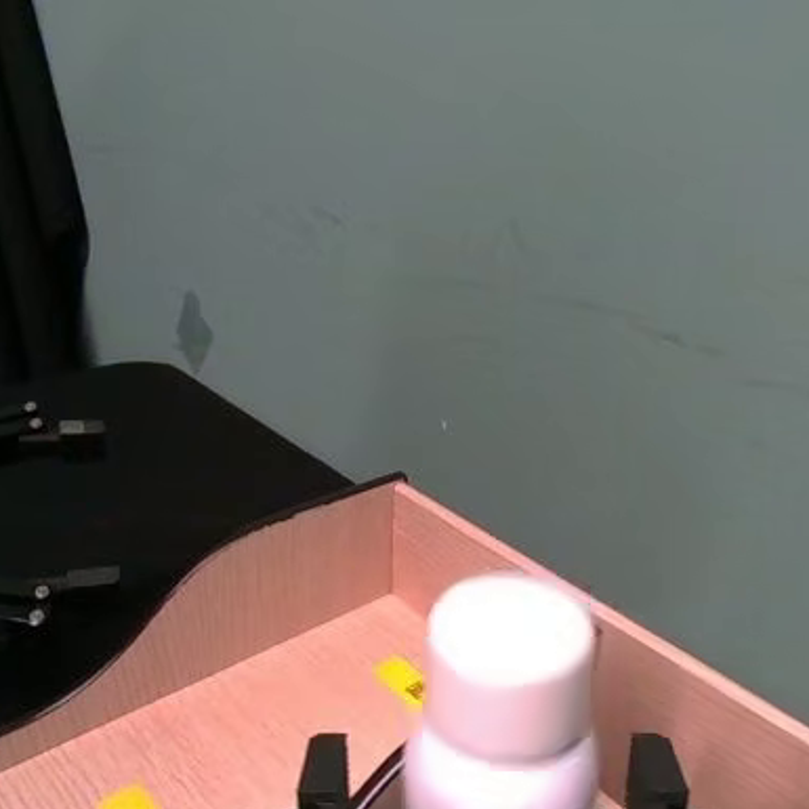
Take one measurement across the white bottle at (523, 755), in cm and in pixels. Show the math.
Actual span ≈ 4.2 cm
Endpoints: (406, 757), (595, 754)
Span in pixels = √((595 - 406)² + (757 - 754)²) = 189 px
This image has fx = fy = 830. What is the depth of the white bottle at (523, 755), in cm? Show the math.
Distance from the camera = focal length · actual span / span in pixels = 830 · 4.2 / 189 = 18.4 cm
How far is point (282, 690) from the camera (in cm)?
30.4
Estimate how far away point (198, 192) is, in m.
0.66
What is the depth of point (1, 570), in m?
0.50
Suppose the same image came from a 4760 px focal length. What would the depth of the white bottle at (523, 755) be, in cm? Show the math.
Distance from the camera = focal length · actual span / span in pixels = 4760 · 4.2 / 189 = 105.8 cm
